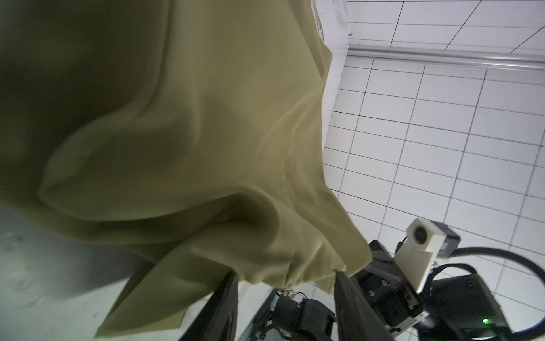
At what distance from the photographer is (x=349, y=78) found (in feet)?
2.33

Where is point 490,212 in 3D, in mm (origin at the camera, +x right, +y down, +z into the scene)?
(615, 112, 567)

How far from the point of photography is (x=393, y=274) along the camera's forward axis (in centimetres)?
25.5

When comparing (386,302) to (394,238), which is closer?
(386,302)

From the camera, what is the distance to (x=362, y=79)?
697 mm

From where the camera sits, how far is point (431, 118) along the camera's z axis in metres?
0.62

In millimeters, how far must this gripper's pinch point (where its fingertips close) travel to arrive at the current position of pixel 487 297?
316

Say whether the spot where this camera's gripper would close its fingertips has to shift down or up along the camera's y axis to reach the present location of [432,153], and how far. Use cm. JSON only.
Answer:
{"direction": "up", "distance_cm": 10.8}

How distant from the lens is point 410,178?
25.16 inches

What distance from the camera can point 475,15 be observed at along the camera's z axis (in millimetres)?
466

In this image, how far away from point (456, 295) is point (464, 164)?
49.5 centimetres

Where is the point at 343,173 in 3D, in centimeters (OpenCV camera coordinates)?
(22.3, 0.7, 71.2)

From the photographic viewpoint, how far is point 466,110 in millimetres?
593

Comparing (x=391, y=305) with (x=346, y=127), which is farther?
(x=346, y=127)

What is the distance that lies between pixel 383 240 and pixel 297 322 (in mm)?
399

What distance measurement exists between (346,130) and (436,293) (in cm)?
53.4

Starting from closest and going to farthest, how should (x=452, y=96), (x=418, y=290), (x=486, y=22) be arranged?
(x=418, y=290) → (x=486, y=22) → (x=452, y=96)

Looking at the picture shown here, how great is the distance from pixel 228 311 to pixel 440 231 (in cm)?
27.1

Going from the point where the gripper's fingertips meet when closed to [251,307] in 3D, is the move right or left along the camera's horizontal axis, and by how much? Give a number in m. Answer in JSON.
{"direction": "left", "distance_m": 0.060}

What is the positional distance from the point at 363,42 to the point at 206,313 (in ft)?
2.78

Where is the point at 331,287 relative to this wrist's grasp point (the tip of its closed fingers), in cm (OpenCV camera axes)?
(3.9, 3.4, 5.7)

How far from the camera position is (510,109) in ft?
1.83

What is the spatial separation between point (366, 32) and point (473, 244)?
70.8cm

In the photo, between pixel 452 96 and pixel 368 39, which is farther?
pixel 368 39

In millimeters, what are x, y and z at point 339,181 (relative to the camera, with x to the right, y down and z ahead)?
(210, 34, 716)

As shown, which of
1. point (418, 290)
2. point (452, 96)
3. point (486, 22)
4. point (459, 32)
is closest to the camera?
point (418, 290)

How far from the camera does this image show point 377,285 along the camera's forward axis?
0.26 meters
